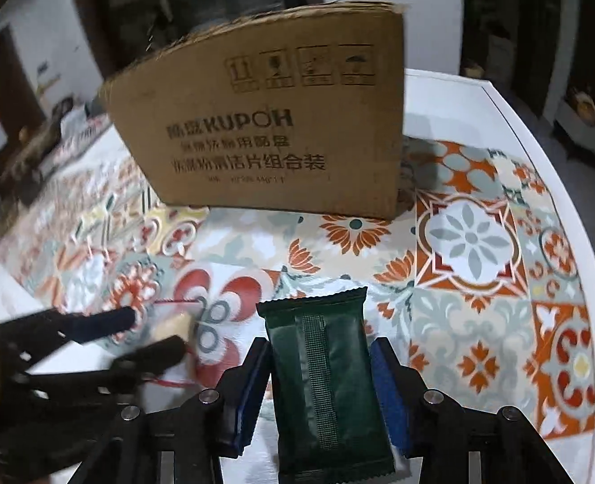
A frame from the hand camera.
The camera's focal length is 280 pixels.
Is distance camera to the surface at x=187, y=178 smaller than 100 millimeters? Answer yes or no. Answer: No
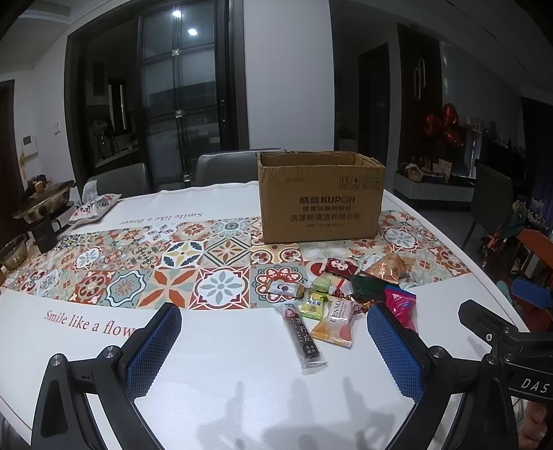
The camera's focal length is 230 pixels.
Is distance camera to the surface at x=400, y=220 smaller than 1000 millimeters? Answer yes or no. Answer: Yes
